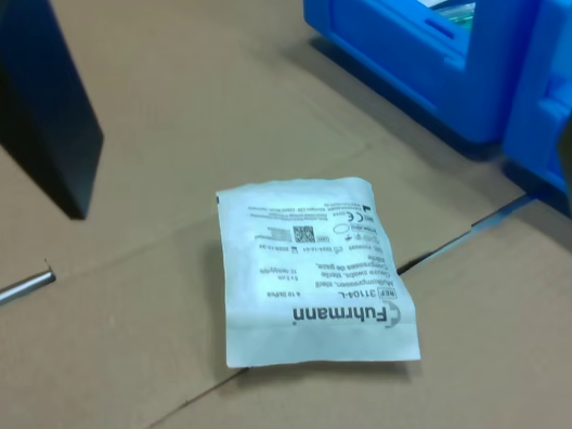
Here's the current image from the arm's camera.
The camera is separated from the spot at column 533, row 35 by 290 millimeters.
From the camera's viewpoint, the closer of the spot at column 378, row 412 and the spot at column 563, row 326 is the spot at column 378, row 412.
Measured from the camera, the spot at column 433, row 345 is 269 millimeters away.
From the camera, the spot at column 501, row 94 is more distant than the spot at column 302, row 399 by 78 millimeters.
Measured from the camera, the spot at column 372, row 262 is 262 millimeters away.
